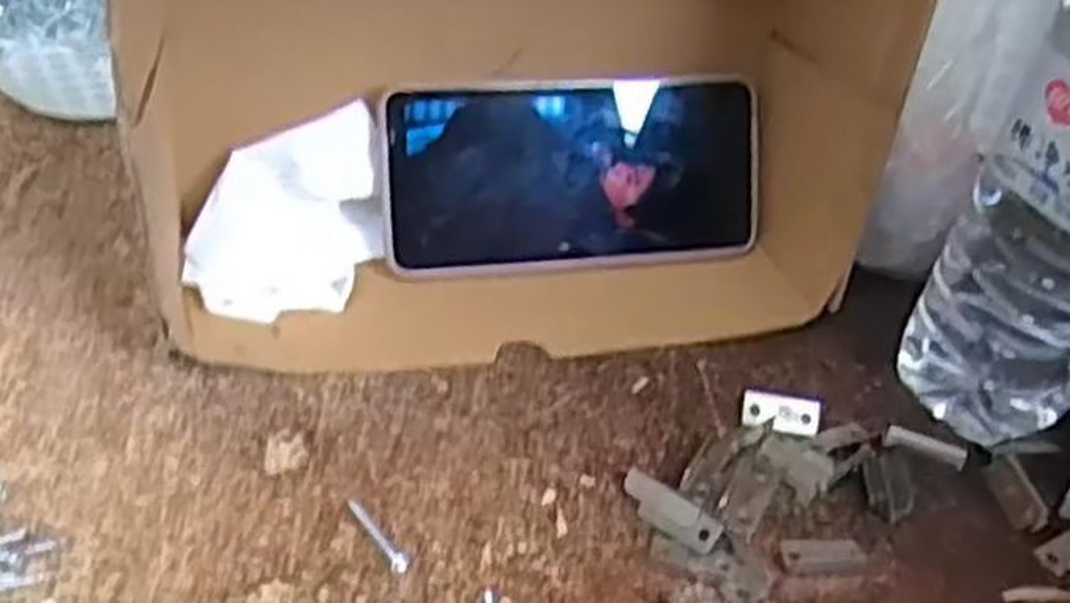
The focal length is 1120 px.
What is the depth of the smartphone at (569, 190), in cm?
47.6
